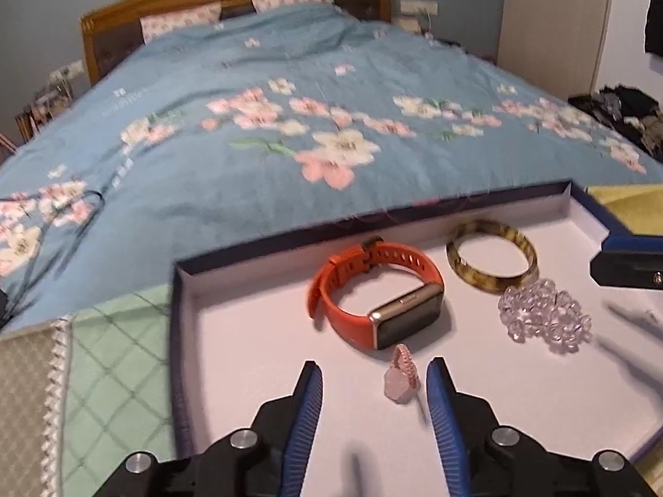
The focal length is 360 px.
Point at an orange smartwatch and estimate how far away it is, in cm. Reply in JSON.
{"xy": [403, 316], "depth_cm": 16.9}
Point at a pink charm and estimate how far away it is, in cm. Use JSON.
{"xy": [400, 382], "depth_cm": 15.7}
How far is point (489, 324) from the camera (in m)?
0.19
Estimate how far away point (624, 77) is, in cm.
129.7
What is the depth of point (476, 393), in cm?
16.4
